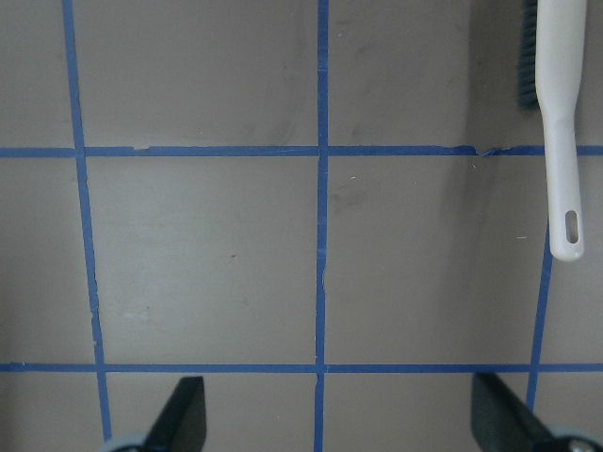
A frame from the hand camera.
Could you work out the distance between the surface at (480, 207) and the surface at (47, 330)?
19.1 inches
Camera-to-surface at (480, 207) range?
17.7 inches
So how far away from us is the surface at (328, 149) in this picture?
17.2 inches
